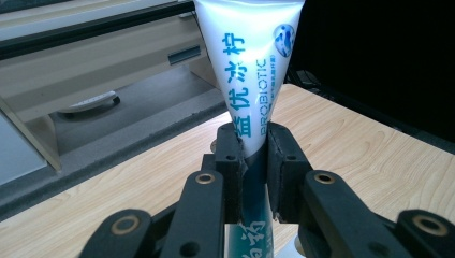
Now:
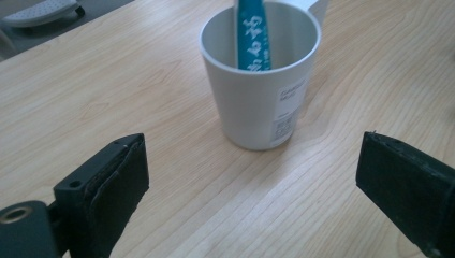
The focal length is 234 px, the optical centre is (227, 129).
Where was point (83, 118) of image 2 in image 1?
out of view
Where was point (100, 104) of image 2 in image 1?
out of view
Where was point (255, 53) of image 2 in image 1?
out of view
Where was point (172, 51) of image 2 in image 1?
hidden
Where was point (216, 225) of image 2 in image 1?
out of view
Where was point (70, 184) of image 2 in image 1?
on the gripper
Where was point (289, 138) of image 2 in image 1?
out of view
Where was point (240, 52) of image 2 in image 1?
out of view
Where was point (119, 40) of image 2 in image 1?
[131, 197]
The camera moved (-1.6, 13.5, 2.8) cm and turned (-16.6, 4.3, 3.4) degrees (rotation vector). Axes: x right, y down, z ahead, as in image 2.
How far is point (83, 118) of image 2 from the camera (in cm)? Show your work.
Match in image 1: out of view, so can't triangulate
Depth ≈ 25.1 cm
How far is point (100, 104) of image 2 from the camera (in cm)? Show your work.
Match in image 1: out of view, so can't triangulate
Depth ≈ 26.0 cm
